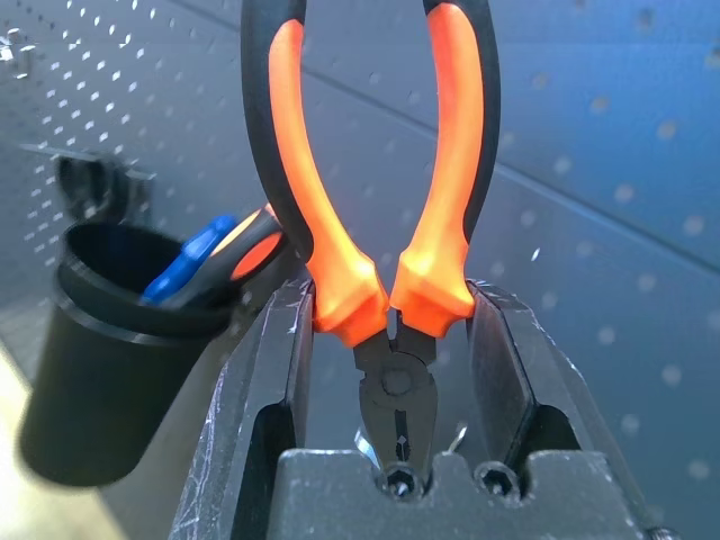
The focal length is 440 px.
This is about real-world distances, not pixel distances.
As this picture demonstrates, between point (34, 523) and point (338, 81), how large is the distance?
0.44 m

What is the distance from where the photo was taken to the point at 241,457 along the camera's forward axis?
76 millimetres

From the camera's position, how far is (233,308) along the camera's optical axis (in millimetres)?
216

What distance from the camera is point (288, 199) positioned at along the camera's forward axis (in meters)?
0.11

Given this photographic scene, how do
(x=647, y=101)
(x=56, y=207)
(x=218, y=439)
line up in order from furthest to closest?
(x=56, y=207), (x=647, y=101), (x=218, y=439)

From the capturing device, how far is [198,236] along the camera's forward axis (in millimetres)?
240

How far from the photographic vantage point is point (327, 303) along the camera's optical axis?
4.91 inches

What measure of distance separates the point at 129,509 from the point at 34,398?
0.24 m

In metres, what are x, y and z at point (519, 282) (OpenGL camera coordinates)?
(0.070, -0.006, -0.186)

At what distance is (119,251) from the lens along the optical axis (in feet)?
0.78

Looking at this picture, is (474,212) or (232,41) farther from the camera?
(232,41)

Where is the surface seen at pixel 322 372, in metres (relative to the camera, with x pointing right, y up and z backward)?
(-0.016, -0.059, -0.253)

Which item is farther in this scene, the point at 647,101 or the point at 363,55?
the point at 363,55

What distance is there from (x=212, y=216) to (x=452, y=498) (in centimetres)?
25.9

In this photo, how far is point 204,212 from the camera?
29.5 centimetres

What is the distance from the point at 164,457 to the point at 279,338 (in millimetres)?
313

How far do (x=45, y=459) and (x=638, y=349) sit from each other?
265 millimetres

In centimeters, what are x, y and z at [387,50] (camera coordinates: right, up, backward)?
(1.8, 10.5, -21.3)

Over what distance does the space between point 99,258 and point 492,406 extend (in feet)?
0.66

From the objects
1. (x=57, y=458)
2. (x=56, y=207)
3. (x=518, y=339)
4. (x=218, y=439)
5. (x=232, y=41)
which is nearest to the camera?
(x=218, y=439)

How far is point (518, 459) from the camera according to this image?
0.10 meters

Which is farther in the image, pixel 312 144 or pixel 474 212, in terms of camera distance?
pixel 312 144

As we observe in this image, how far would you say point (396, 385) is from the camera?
0.14m
